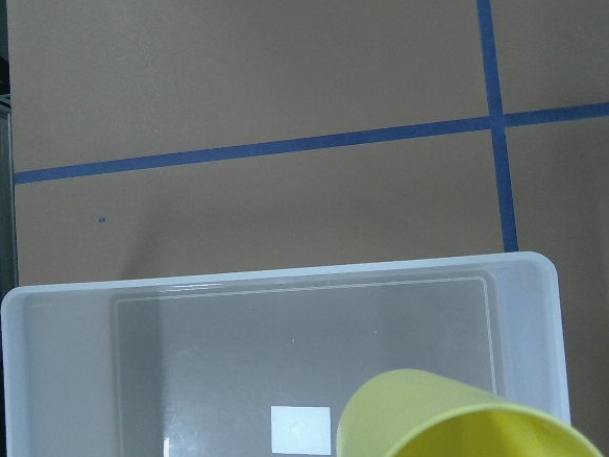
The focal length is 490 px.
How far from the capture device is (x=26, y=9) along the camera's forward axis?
16.66 inches

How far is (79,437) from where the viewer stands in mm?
374

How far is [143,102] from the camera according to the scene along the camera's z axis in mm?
401

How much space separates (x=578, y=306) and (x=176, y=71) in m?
0.354

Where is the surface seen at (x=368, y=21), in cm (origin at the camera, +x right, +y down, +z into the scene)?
(5.0, -16.0, 37.7)

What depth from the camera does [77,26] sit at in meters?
0.414

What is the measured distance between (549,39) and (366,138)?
15.1 centimetres

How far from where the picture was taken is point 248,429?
1.207 ft

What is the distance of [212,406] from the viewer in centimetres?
37.3

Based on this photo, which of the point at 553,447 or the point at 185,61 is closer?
the point at 553,447

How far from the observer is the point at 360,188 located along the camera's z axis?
36.9 centimetres

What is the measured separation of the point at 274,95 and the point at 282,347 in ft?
0.644

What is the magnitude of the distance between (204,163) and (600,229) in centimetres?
29.8

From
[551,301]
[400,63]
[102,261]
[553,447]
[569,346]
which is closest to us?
[553,447]

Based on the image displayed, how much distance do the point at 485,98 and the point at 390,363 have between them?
0.208m

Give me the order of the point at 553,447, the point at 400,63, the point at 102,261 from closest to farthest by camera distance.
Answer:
the point at 553,447
the point at 400,63
the point at 102,261

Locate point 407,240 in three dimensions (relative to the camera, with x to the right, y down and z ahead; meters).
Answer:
(0.077, 0.009, 0.361)

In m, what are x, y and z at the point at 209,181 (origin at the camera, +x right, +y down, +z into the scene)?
(-0.076, -0.038, 0.388)

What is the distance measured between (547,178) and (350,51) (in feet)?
0.574

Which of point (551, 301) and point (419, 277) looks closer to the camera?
point (551, 301)

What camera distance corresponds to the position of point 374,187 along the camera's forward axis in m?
0.367

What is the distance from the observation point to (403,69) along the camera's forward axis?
370 millimetres

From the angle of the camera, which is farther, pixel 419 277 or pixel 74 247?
pixel 74 247
